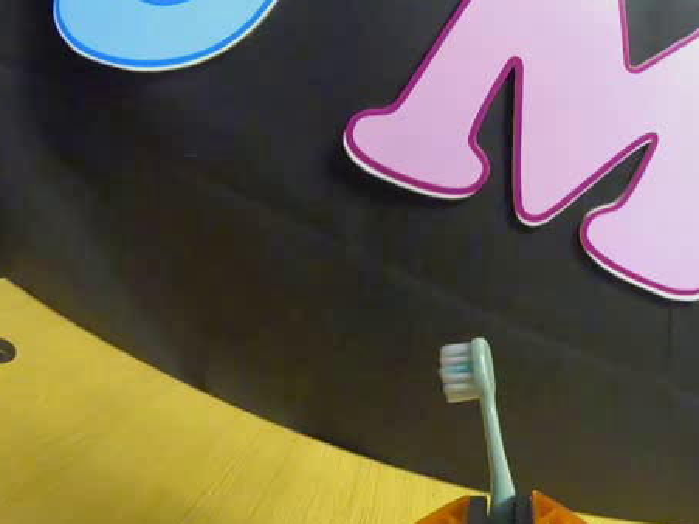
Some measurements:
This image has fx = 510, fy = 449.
* **Distance (pixel (690, 120), pixel (138, 330)) (cm):** 61.7
* **dist pixel (560, 386) to pixel (583, 379) (cm):** 2.5
* **larger camera distance pixel (560, 386) or pixel (138, 330):** pixel (138, 330)
* **pixel (96, 154) distance from viewpoint (cm):** 45.0
* **depth order pixel (690, 120) vs pixel (583, 379) - farther:** pixel (583, 379)
* **pixel (585, 86) camera depth (cm):** 34.7
* **distance camera to pixel (166, 73) (cm):** 39.9
